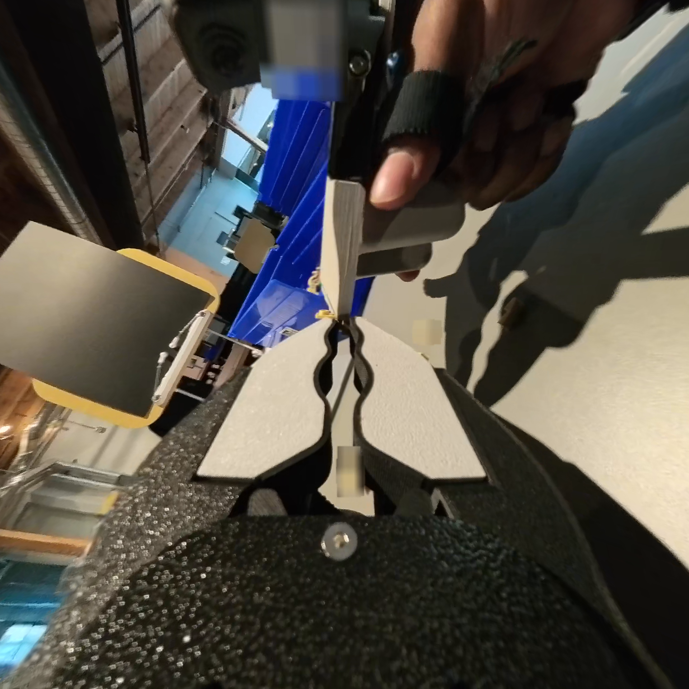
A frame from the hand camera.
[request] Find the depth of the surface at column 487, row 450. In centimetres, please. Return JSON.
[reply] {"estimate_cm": 6.9}
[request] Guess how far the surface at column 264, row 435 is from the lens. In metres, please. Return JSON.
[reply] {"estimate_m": 0.072}
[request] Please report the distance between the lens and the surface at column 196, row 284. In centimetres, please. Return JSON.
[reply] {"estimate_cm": 63.6}
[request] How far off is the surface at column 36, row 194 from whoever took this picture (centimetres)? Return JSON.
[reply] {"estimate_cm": 340.1}
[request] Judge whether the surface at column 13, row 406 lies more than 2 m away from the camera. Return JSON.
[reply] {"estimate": true}
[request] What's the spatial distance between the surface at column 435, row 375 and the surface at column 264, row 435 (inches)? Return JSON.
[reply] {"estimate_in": 2.1}
